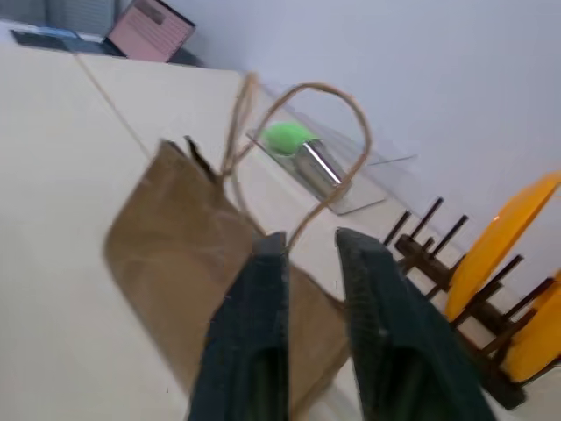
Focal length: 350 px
Q1. From this vantage point, how far off is the spot at pixel (x=140, y=223)?
A1. Close to 270 mm.

Q2. i need the depth for the spot at pixel (x=219, y=227)
A2. Looks like 229 mm.

Q3. Camera-to-spot at pixel (x=268, y=161) range?
A3. 561 mm from the camera.

